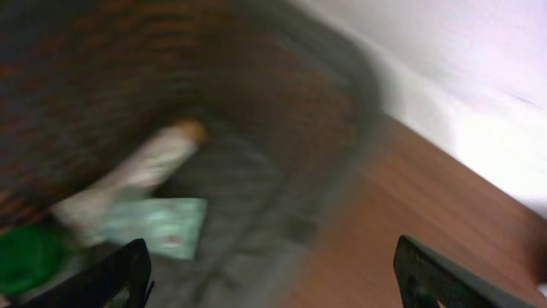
[request] Is it false that the round green-lidded container at pixel (31,246) sits left of the photo's centre?
[reply] No.
[request] Suppose the basket at pixel (116,65) moved straight down the image without any sideways drift. Would it end up in the left half of the frame?
[reply] Yes.
